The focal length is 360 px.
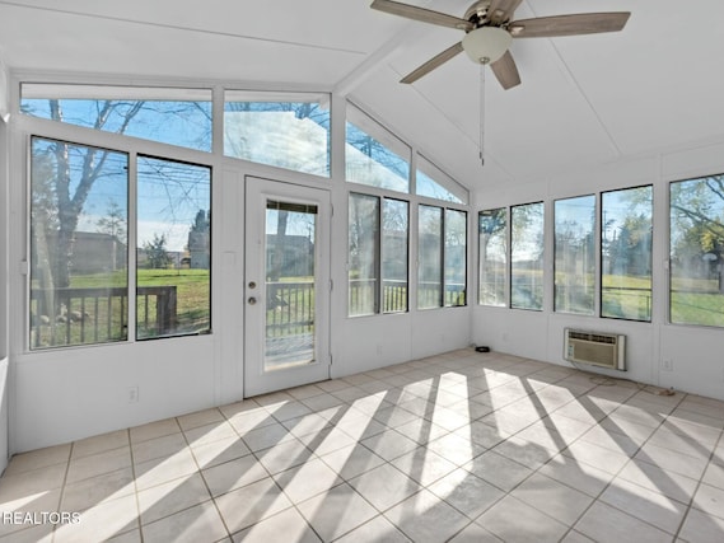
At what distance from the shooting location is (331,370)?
13.4 ft

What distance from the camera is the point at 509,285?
5.21 metres

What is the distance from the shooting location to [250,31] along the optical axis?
276 cm

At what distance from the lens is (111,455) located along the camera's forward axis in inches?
98.6

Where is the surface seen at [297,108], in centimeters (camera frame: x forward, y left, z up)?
(392, 69, 176)

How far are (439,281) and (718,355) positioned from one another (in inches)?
121

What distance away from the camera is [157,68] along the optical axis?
2994mm

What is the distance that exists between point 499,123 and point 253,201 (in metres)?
2.82

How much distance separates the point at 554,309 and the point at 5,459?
542 cm

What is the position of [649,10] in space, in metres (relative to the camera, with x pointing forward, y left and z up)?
(2.42, -1.98, 1.79)

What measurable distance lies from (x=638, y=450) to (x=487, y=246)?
11.5 ft

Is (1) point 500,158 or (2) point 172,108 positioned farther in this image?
(1) point 500,158

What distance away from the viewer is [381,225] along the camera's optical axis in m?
4.56

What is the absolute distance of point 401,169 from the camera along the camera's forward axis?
4.82 meters

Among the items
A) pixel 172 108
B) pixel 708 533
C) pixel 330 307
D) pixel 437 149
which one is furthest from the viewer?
pixel 437 149

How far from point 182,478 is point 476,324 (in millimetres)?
4503

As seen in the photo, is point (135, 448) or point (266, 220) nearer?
point (135, 448)

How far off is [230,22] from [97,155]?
4.75ft

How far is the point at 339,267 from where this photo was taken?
4.15 metres

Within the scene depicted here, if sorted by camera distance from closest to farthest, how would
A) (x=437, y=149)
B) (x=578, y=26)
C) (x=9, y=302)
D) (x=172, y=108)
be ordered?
1. (x=578, y=26)
2. (x=9, y=302)
3. (x=172, y=108)
4. (x=437, y=149)

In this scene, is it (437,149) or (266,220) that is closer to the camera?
(266,220)

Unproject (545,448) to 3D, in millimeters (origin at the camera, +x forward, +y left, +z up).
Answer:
(2545, -1317, -1267)

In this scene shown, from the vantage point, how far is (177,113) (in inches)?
127
